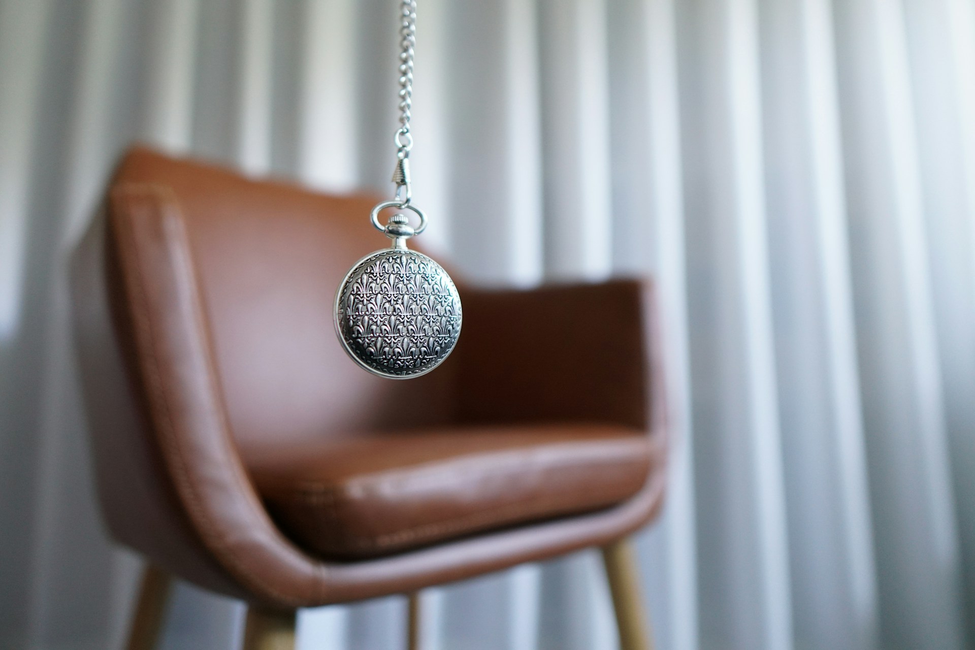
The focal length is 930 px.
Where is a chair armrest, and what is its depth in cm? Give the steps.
Location: (558, 354)
Opposite edges: (458, 363), (653, 348)
Span in the image = sqrt((653 - 458)^2 + (363 - 348)^2) = 196 px
True span ≈ 25.8 cm
Depth = focal length * true span / span in the image = 930 * 25.8 / 196 = 122.4 cm
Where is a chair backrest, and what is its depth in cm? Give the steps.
Location: (283, 303)
Opposite edges: (139, 148), (359, 429)
Span in the image = sqrt((359 - 139)^2 + (429 - 148)^2) = 357 px
True span ≈ 46.8 cm
Depth = focal length * true span / span in the image = 930 * 46.8 / 357 = 121.9 cm
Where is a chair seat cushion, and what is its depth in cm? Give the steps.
Location: (442, 484)
Opposite edges: (266, 502), (649, 461)
Span in the image = sqrt((649 - 266)^2 + (502 - 461)^2) = 385 px
True span ≈ 36.7 cm
Depth = focal length * true span / span in the image = 930 * 36.7 / 385 = 88.7 cm
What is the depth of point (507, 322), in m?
1.287
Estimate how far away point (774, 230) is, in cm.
143.9
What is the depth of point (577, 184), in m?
1.512
